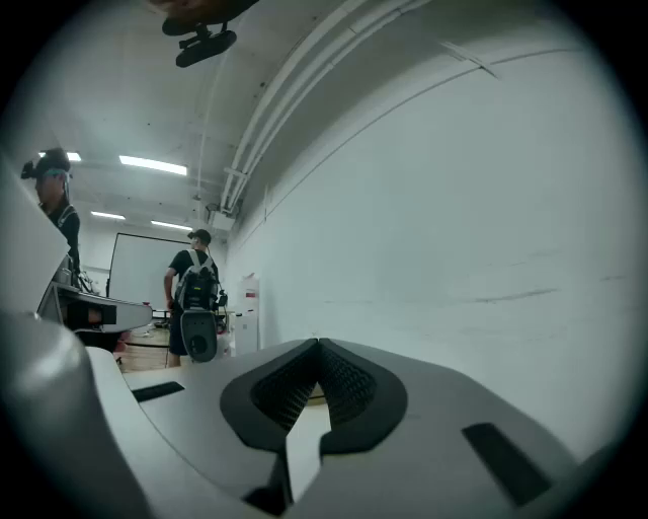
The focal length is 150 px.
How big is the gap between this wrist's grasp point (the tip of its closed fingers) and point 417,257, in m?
0.576

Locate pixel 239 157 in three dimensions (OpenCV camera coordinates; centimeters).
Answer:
(-105.5, -131.5, 159.1)

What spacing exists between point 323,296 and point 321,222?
501mm

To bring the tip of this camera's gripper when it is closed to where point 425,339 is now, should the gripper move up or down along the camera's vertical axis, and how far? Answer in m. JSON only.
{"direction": "down", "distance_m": 0.235}

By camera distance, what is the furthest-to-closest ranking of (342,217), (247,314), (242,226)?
(242,226) > (247,314) > (342,217)

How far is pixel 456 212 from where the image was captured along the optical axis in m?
0.435

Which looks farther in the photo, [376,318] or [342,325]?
[342,325]

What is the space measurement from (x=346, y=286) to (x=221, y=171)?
3310 millimetres

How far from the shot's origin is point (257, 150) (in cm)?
150.4

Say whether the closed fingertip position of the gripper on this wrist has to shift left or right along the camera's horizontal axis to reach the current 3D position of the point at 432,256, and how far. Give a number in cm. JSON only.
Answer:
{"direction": "right", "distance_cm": 41.6}

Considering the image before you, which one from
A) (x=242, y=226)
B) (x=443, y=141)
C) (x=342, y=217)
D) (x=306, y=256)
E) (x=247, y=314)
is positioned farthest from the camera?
(x=242, y=226)

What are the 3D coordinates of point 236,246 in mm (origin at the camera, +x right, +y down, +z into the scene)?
(-2078, -333, 3409)

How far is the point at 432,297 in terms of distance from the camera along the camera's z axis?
471 millimetres

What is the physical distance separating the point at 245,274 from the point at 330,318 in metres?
2.114

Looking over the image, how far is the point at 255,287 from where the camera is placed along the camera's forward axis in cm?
189.8

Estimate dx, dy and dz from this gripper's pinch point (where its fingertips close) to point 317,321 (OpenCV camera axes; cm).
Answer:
(-2.3, 33.9, 82.8)

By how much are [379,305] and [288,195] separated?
4.697 ft

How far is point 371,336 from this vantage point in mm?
637

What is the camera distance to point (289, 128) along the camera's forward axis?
6.236ft

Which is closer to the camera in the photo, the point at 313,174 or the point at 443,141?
the point at 443,141

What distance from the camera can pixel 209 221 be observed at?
3441 millimetres

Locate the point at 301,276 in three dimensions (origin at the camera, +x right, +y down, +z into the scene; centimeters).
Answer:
(-15.9, 11.9, 114.6)

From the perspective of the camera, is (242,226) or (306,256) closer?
(306,256)

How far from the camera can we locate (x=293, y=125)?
1.797m

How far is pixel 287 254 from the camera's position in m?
1.373

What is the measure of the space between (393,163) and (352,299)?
719 mm

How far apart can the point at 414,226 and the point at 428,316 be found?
354 mm
